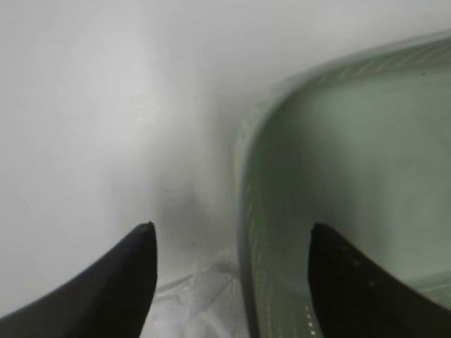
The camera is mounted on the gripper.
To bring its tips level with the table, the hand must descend seventy-three millimetres.
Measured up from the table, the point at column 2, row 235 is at zero millimetres.
